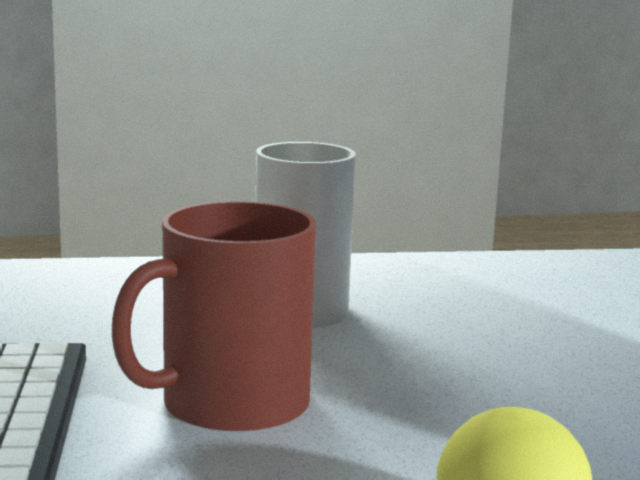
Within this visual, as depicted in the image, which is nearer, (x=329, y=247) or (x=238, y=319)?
(x=238, y=319)

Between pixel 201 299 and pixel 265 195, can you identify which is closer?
pixel 201 299

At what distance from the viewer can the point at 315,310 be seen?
737mm

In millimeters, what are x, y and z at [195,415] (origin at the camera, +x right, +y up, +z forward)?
(-67, -94, 594)

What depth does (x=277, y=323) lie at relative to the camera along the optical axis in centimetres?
58.1

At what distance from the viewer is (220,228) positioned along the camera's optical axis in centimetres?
63.9

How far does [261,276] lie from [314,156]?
0.709 ft

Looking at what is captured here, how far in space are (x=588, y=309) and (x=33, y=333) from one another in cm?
38.5

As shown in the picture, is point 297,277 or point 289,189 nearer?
point 297,277

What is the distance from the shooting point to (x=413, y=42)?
2.053 metres

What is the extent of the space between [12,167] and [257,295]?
264.2 cm

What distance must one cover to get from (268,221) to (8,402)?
6.85 inches

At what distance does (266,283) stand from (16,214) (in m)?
2.673

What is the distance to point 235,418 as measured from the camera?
1.933ft

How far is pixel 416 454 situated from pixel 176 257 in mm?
161

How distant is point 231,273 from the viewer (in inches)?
22.26

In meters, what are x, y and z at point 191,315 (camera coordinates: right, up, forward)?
(-0.067, -0.039, 0.579)

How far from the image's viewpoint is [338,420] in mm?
608

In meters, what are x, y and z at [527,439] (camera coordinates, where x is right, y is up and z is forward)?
(0.085, -0.082, 0.454)

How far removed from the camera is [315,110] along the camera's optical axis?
6.761 feet

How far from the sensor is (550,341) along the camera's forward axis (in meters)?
0.731
